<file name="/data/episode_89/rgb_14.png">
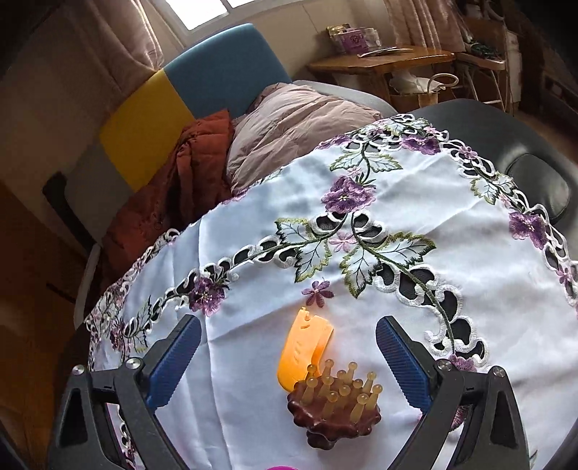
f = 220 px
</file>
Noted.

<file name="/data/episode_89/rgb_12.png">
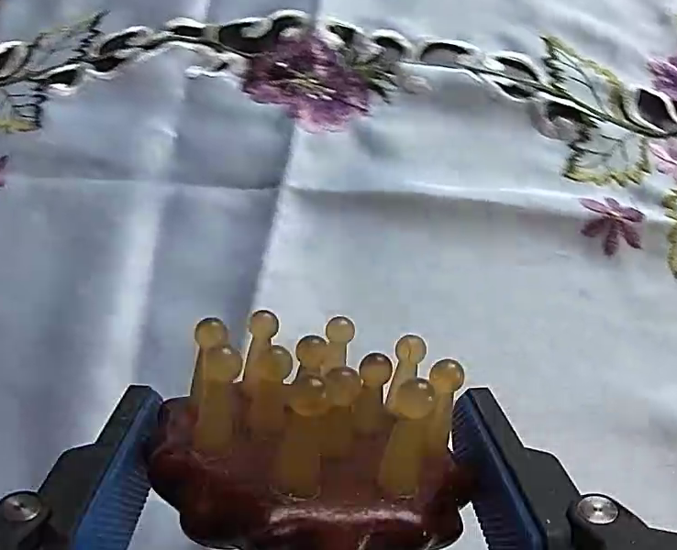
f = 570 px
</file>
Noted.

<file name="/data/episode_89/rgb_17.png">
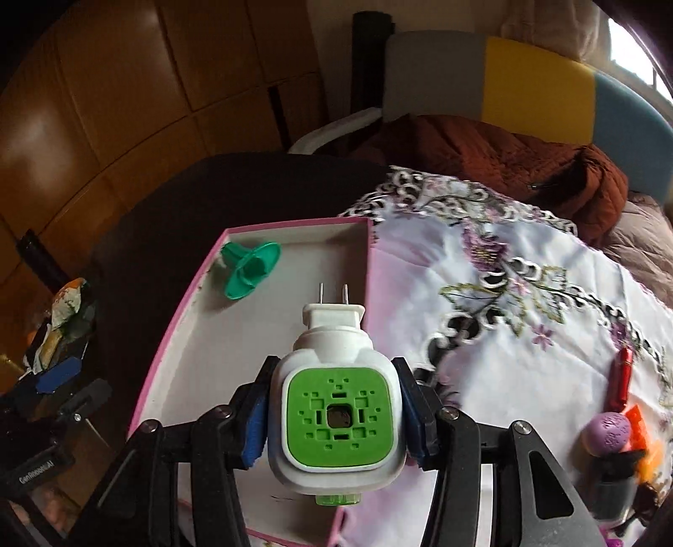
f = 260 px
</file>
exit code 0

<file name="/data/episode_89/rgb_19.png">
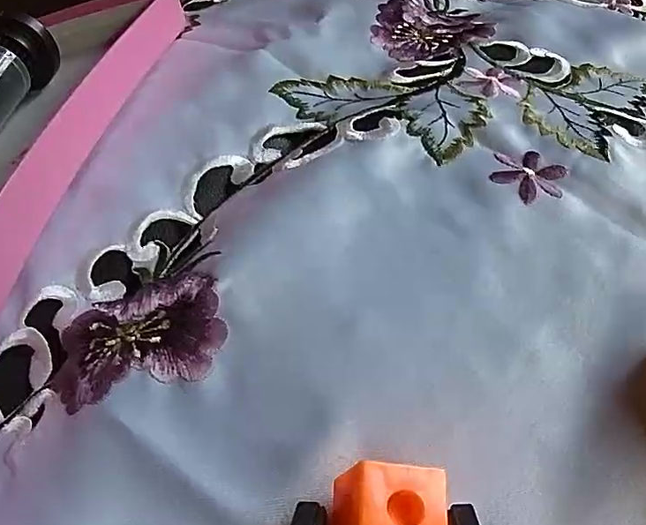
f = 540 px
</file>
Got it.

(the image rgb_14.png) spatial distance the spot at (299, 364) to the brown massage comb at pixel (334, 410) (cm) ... 5
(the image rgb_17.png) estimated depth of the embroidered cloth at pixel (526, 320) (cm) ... 20
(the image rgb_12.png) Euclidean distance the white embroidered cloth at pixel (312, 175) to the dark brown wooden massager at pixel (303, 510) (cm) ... 15
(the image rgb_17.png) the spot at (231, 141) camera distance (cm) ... 88
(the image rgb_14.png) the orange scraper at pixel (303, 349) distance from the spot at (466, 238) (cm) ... 18
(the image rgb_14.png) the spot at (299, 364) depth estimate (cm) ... 15
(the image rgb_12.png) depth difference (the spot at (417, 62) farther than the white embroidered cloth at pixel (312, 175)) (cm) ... 3
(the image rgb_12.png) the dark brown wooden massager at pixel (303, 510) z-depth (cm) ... 8
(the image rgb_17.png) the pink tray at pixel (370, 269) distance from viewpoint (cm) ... 22
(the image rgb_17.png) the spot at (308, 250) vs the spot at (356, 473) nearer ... spot at (356, 473)
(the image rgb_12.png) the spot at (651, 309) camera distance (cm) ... 19
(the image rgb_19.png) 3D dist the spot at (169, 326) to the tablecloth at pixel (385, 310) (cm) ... 6
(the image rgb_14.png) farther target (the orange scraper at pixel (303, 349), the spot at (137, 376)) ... orange scraper at pixel (303, 349)
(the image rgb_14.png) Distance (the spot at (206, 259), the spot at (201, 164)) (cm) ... 32
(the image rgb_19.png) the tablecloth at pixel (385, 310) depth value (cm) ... 15
